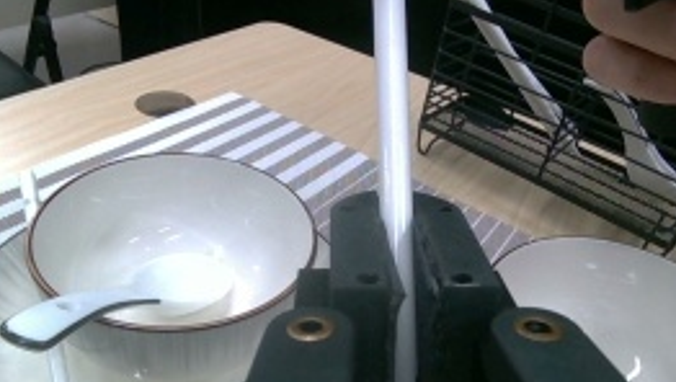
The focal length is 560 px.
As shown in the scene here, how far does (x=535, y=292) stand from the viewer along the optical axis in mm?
234

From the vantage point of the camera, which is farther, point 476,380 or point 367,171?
point 367,171

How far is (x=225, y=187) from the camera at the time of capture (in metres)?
0.281

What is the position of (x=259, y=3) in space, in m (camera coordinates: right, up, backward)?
(-0.202, 0.478, -1.442)

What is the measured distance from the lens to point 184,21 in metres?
1.533

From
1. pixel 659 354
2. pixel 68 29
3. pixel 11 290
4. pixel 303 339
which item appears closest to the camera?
pixel 303 339

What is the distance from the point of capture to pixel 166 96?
48.3cm

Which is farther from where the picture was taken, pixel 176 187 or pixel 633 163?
pixel 633 163

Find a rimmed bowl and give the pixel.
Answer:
(171, 233)

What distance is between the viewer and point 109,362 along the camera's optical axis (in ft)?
0.670

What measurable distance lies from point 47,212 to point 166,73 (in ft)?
1.030

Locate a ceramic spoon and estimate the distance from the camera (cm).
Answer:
[112, 295], 19.9 cm

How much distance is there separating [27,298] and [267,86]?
314 millimetres

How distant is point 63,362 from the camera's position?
25.0 cm

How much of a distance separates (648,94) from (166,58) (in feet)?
1.532

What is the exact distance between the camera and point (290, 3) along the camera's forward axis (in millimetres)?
1389

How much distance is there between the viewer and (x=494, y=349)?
69 millimetres

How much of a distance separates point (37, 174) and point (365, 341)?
356mm

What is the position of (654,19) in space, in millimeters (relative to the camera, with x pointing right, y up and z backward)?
(92, 50, -163)
